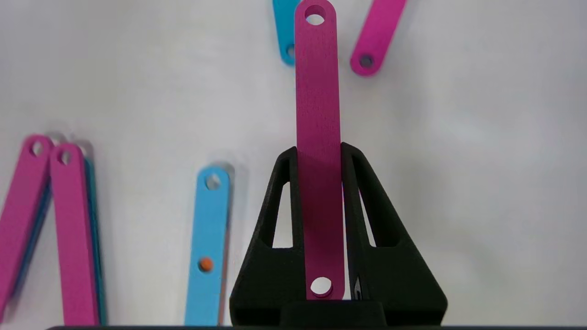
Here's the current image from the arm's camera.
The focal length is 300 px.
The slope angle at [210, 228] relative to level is 2°.
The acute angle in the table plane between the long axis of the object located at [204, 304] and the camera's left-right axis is 86°.
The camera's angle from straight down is 6°.
